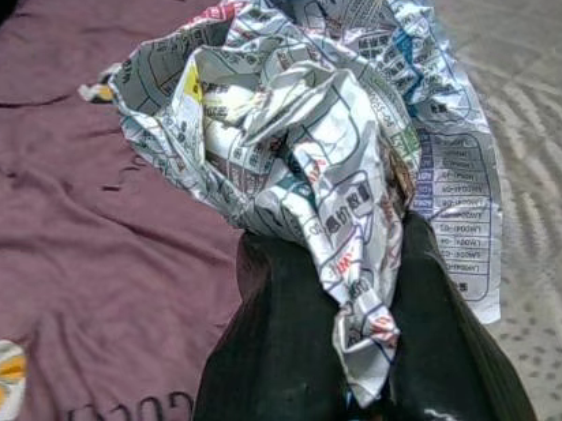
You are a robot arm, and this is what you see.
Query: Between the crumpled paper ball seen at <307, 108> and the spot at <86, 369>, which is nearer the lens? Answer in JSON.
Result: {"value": "crumpled paper ball seen at <307, 108>"}
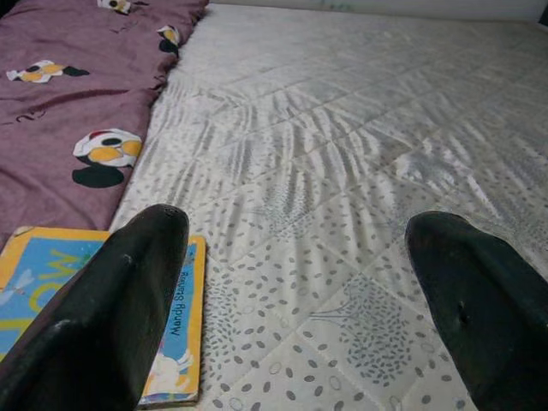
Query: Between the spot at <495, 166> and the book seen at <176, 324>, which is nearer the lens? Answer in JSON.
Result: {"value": "book seen at <176, 324>"}
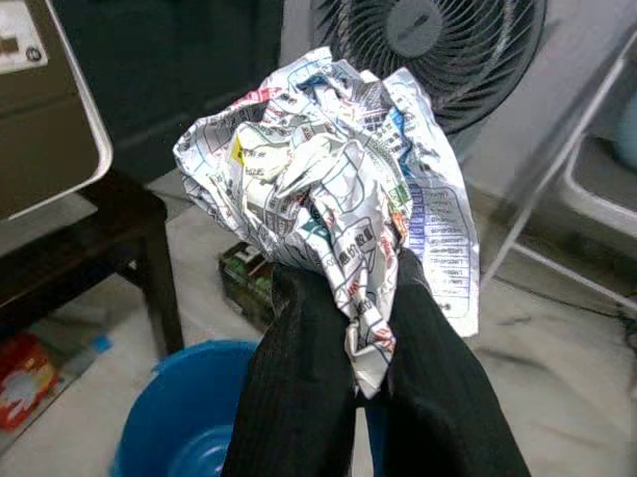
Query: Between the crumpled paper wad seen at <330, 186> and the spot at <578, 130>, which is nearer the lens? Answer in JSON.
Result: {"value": "crumpled paper wad seen at <330, 186>"}
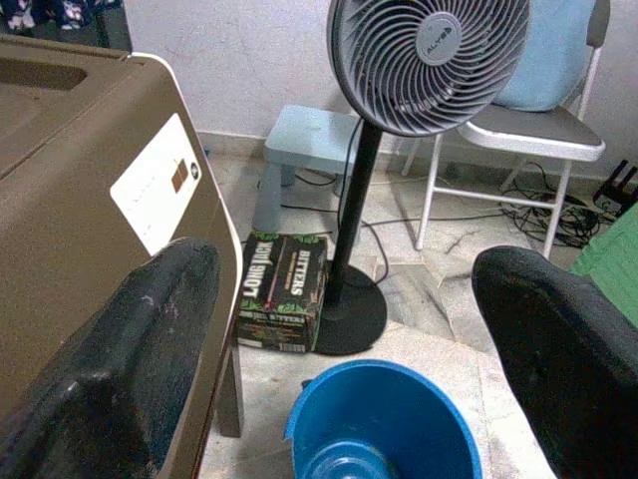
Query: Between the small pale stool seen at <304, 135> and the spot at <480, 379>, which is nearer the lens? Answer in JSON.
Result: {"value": "spot at <480, 379>"}
